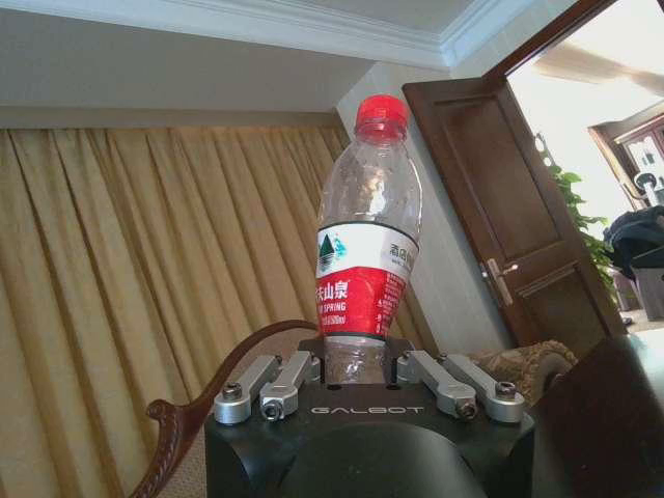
[INFO] range to the spot at pixel <502, 149>: 2.29m
[INFO] distance from camera to the spot at pixel <411, 52>: 2.51m
[INFO] the spot at pixel <476, 103> range from camera: 2.31m
[INFO] depth reading for the spot at pixel <545, 109>: 2.69m
[INFO] viewer distance to the spot at pixel <305, 28>: 2.00m
[INFO] the spot at pixel <348, 111> depth (from camera): 2.51m
[INFO] camera depth of the spot at pixel <289, 149>: 2.81m
[INFO] point-to-point distance the spot at pixel <305, 28>–the spot at pixel <289, 149>: 0.92m
